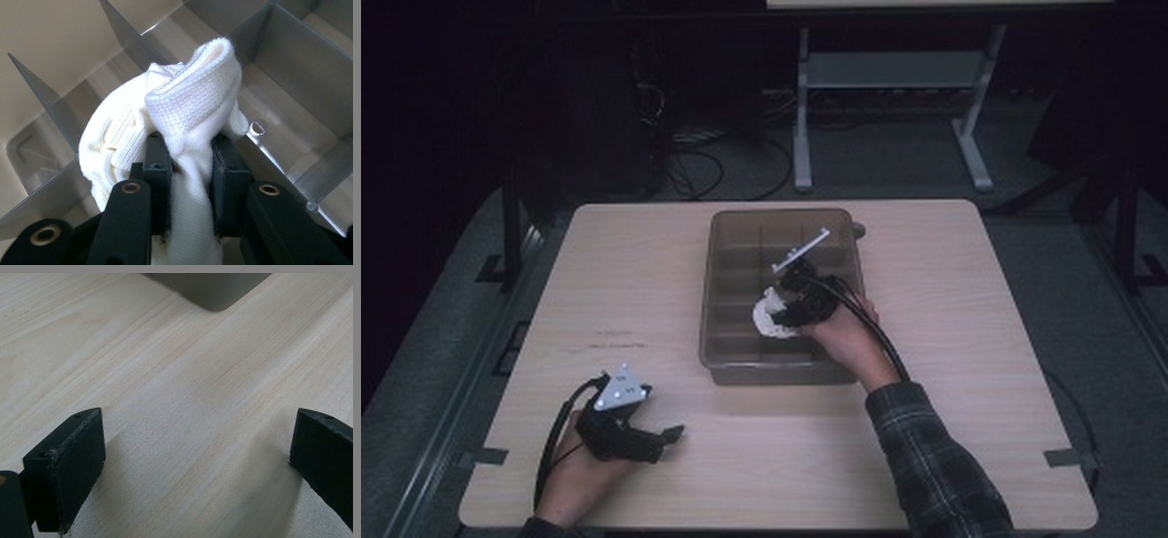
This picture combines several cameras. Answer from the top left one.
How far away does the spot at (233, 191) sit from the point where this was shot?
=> roughly 0.07 metres
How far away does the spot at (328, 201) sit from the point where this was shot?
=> roughly 0.14 metres
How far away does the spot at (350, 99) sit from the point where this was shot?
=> roughly 0.12 metres
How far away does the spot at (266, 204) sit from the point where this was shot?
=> roughly 0.06 metres
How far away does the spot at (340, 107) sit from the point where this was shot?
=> roughly 0.13 metres
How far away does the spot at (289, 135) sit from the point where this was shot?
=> roughly 0.15 metres
